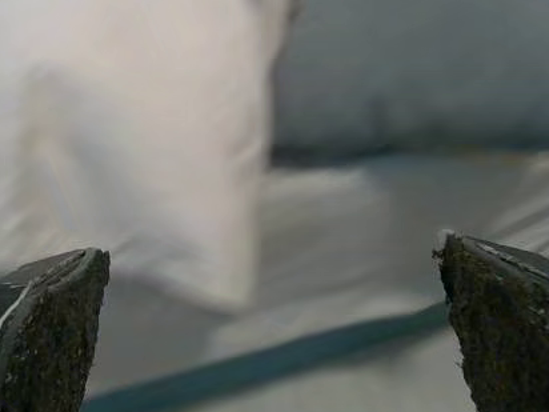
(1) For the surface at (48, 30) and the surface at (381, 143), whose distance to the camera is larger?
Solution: The surface at (381, 143), it's more distant.
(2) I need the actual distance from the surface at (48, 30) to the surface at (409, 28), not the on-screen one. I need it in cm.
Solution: My estimate is 28.2 centimeters.
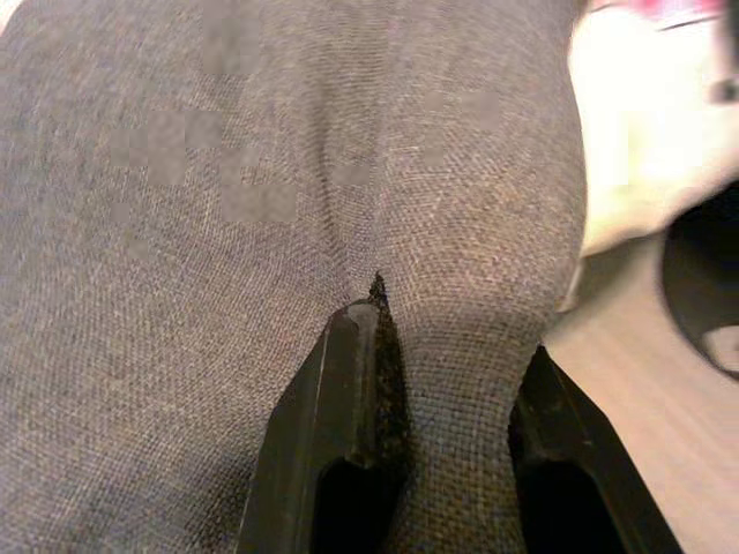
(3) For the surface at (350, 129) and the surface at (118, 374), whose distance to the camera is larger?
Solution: The surface at (350, 129), it's more distant.
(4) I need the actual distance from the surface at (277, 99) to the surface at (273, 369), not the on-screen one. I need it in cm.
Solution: My estimate is 6.8 centimeters.
